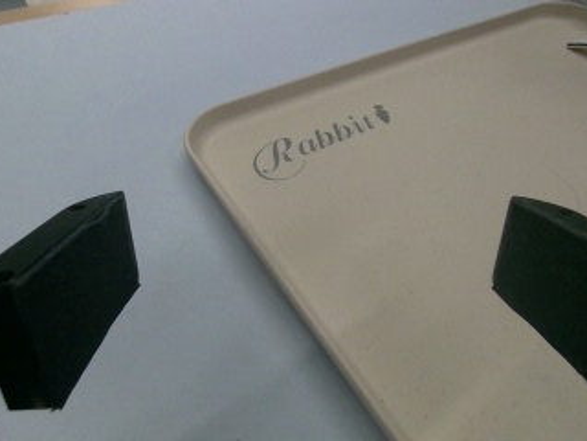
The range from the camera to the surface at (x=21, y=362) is 6.4 cm.
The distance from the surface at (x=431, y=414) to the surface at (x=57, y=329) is 12.3 cm.
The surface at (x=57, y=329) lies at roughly 6.9 cm from the camera.
